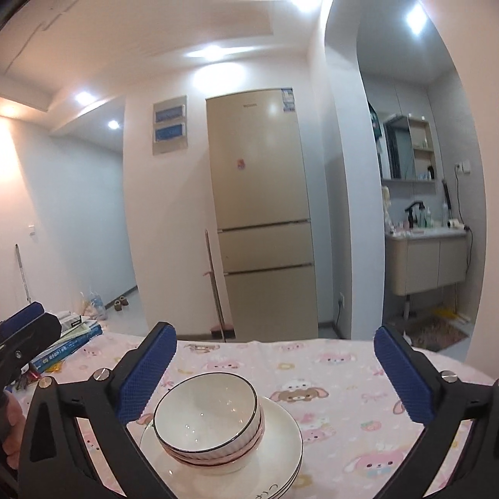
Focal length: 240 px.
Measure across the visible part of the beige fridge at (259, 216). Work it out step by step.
Physical size ≈ 50.4 cm
Opposite edges: (217, 222), (308, 211)
Apparent size = √((308 − 217)² + (222 − 211)²) = 92 px
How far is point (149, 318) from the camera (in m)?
1.866
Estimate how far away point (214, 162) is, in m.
1.201
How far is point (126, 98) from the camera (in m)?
1.494
